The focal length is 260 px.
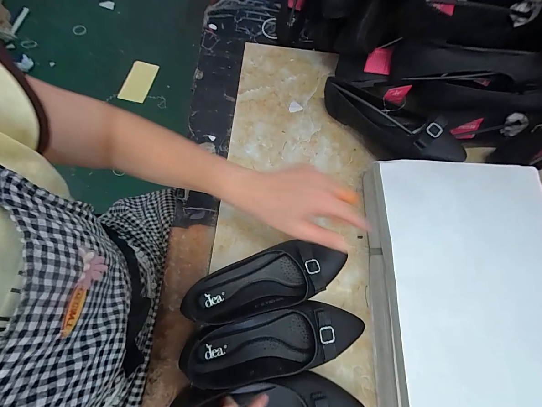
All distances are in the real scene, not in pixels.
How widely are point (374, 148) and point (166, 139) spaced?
358mm

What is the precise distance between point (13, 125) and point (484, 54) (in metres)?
0.611

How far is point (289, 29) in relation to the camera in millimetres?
592

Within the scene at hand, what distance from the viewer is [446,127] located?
40.9 cm

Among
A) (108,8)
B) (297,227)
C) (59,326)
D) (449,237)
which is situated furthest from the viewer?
(108,8)

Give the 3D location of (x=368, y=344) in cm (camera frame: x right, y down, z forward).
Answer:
(14.7, 21.2, 39.5)

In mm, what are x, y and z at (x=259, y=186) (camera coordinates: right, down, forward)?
(-13, -19, 292)

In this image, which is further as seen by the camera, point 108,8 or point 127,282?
point 108,8

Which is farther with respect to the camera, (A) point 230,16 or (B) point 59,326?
(A) point 230,16

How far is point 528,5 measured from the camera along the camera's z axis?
0.402 metres

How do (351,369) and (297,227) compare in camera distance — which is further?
(351,369)

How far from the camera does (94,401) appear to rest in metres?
0.259

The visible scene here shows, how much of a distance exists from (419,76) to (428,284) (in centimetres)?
35.4

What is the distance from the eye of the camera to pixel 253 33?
608 mm

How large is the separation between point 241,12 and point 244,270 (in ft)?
1.986

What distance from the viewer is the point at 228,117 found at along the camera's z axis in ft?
1.743

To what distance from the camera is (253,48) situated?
0.575 meters

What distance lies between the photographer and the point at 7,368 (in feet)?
0.566

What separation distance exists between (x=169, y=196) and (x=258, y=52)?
36.6 cm

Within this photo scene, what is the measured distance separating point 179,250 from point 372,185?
1.104ft

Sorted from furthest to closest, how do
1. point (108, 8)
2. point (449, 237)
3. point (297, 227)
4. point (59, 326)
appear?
1. point (108, 8)
2. point (449, 237)
3. point (297, 227)
4. point (59, 326)

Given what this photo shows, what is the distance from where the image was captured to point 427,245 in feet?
1.246

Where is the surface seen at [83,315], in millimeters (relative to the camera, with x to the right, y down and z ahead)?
(-173, 104, 243)
